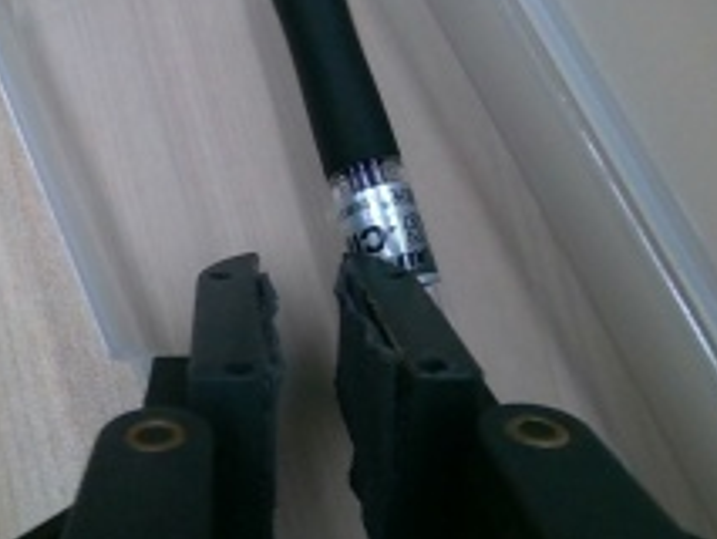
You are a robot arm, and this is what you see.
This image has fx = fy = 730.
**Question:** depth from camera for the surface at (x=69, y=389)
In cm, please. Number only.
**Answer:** 10.9

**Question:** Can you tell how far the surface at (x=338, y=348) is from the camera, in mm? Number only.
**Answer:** 89

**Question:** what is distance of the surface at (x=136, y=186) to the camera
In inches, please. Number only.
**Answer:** 4.6

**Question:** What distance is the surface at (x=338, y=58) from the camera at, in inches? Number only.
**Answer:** 3.6

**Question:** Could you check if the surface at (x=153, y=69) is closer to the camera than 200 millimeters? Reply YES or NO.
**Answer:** YES

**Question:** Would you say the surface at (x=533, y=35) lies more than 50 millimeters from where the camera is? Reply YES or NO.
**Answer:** YES

